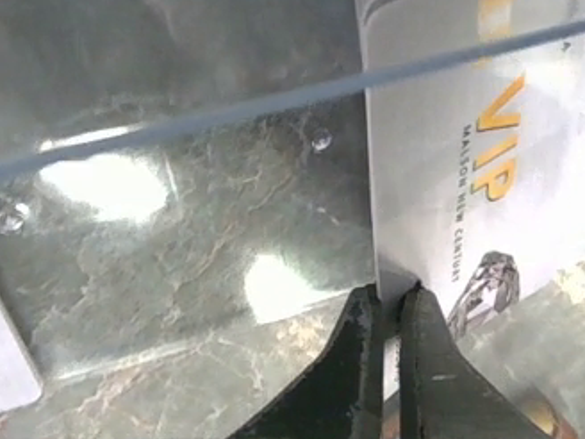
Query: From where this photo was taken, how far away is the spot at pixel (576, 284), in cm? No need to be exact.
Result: 21
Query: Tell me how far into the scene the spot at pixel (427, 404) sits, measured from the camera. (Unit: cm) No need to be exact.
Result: 9
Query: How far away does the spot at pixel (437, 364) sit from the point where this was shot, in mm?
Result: 101
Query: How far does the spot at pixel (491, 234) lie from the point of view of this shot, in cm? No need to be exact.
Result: 16
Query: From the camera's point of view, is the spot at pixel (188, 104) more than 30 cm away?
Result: No.
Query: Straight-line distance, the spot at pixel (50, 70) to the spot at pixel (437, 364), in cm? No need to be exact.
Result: 8
